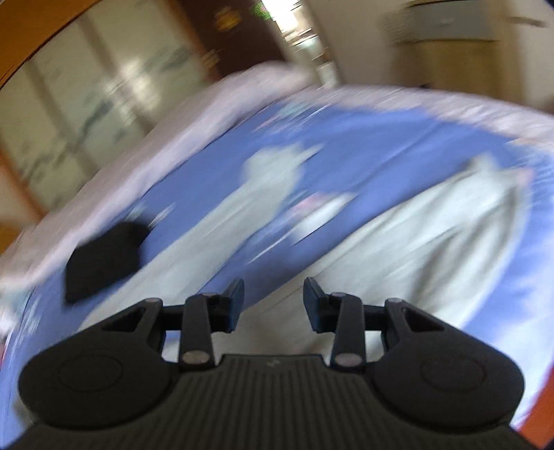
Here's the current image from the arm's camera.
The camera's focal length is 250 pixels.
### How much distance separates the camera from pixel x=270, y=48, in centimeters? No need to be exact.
223 centimeters

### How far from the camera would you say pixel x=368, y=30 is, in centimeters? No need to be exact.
125 centimeters

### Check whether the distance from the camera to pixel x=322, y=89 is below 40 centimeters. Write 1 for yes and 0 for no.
0

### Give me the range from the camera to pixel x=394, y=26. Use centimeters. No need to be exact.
106 centimeters

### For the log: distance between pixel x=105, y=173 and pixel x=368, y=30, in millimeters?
1830 millimeters

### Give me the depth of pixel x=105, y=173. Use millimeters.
1227 millimeters

